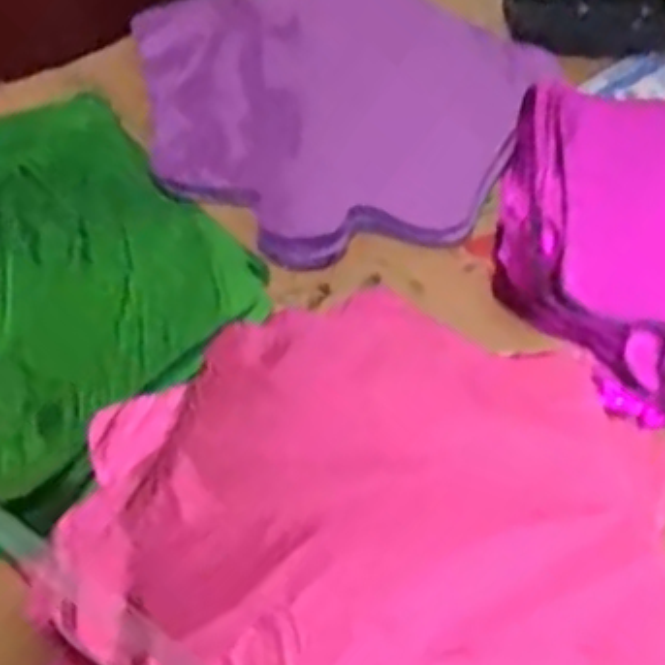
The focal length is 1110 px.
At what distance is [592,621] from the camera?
417 mm

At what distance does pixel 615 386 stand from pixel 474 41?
0.264 metres

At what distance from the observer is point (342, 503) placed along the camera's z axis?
444 mm

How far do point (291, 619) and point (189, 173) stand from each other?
0.848 feet

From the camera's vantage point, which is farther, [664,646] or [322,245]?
[322,245]

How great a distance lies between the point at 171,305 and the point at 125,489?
99 mm

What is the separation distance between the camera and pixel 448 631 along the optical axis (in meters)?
0.410

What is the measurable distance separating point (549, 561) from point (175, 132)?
1.000 ft

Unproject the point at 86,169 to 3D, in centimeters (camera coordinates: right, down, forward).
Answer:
(-12.3, -8.1, 56.2)

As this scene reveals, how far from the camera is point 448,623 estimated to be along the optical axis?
0.412m

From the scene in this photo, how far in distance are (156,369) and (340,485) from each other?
9.9 cm

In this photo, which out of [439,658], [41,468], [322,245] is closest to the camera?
[439,658]

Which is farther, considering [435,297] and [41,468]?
[435,297]

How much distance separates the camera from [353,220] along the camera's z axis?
0.563 metres

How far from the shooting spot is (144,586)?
1.351 ft

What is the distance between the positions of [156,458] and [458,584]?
0.438 feet

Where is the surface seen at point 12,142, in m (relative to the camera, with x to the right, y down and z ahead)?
(-0.163, -0.097, 0.573)

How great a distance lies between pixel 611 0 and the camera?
716 mm

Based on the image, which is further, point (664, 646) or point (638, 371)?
point (638, 371)

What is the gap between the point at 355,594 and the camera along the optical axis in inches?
16.36

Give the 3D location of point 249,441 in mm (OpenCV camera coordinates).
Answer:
(-35, 45, 463)

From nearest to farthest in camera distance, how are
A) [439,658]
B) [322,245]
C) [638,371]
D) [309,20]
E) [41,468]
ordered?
[439,658] → [41,468] → [638,371] → [322,245] → [309,20]

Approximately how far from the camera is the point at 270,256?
54.6 centimetres
